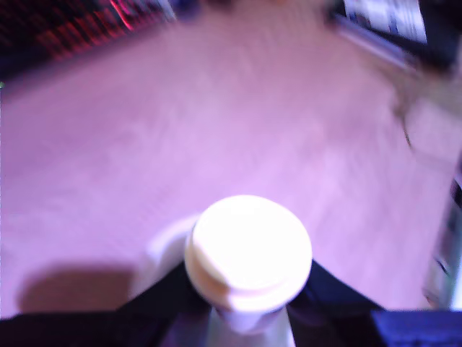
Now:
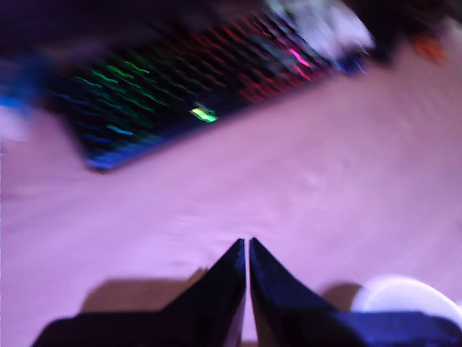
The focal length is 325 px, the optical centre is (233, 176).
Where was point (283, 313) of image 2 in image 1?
on the gripper
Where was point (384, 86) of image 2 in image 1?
[223, 29]
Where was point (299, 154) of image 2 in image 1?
[126, 113]
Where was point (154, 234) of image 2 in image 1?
out of view
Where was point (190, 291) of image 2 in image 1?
on the gripper
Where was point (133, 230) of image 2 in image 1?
out of view
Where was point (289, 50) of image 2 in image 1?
out of view
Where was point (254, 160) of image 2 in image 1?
[64, 128]
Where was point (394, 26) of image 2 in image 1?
out of view
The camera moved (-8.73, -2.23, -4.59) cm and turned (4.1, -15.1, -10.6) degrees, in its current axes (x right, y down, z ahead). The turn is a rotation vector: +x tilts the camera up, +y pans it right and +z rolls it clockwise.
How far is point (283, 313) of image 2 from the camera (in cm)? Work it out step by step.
Match in image 1: it moves with the camera, so can't triangulate
Estimated depth ≈ 7.4 cm
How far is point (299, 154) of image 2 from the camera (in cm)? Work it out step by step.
Match in image 1: (126, 113)
Lens distortion: small
Without the rotation = (126, 113) rotated by (-4.1, 15.1, 10.6) degrees = (226, 129)
Shift in x = 226 − 299 = -73 px
Pixels from centre = 226 − 233 = -7 px
Depth = (focal length × move right − pixels from centre × move ahead) ÷ shift = (325 × (-8.73) − (-7) × (-4.59)) ÷ (-73) = (-2837.25 − 32.13) ÷ (-73) = -2869.38 ÷ (-73) = 39.3 cm
